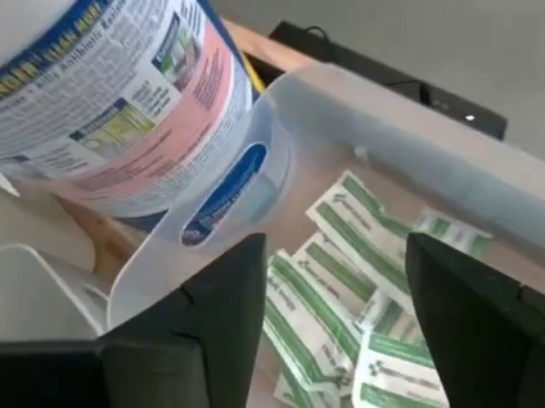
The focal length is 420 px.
The canister at pixel (77, 75) — left of the gripper or not? True or false?
=> true
Compute the depth of the canister at pixel (77, 75) in camera coordinates. [cm]
=> around 11.4 cm
